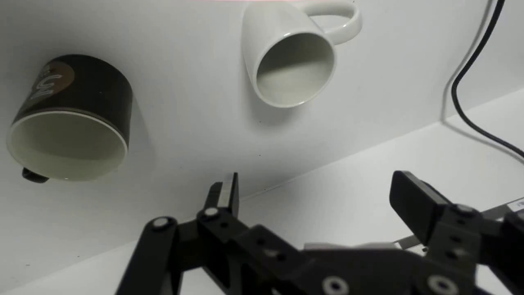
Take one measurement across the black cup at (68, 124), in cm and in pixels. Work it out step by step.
True size ≈ 12.1 cm
Opposite edges: (64, 179), (75, 54)
Size in the image = sqrt((75 - 64)^2 + (179 - 54)^2) = 125 px
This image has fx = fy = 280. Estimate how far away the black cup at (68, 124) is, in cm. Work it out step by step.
Distance from the camera = focal length * true size / size in the image = 280 * 12.1 / 125 = 27.1 cm
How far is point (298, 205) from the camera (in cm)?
50.1
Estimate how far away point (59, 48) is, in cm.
26.8
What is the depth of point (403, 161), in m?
0.487
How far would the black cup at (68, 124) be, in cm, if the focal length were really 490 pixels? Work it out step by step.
Distance from the camera = focal length * true size / size in the image = 490 * 12.1 / 125 = 47.4 cm
